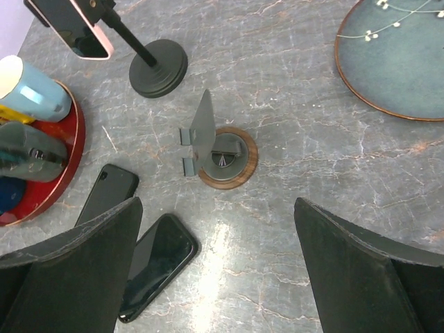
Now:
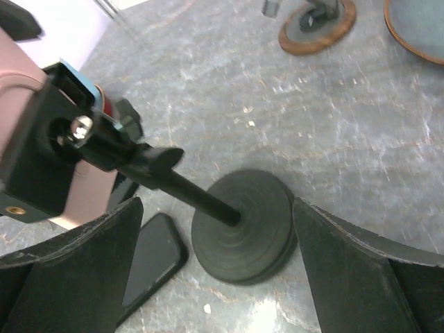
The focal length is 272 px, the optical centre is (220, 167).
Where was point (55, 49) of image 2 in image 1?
out of view
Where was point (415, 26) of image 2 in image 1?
[354, 68]
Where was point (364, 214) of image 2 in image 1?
[324, 207]
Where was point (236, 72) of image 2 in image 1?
[213, 83]
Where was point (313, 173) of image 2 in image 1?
[289, 178]
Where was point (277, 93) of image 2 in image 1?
[253, 108]
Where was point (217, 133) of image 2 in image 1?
hidden
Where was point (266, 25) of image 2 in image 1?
[235, 37]
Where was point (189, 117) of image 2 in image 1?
[173, 124]
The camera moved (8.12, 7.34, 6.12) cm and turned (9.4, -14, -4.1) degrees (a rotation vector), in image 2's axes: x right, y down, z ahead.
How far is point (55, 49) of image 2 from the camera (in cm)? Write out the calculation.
In image 1: out of view, so can't triangulate
Estimated depth: about 73.0 cm
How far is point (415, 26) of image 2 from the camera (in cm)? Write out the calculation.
In image 1: (354, 68)
Lens distortion: small
Without the rotation = (354, 68) rotated by (-9.4, 14, 4.1) degrees = (447, 117)
Disparity in y = 117 - 26 = 91 px
Pixels from centre = 117 - 167 = -50 px
Depth = (focal length * move down - pixels from centre * move ahead) / disparity = (272 * 7.34 - (-50) * 6.12) / 91 = (1996.48 - (-306)) / 91 = 2302.48 / 91 = 25.3 cm
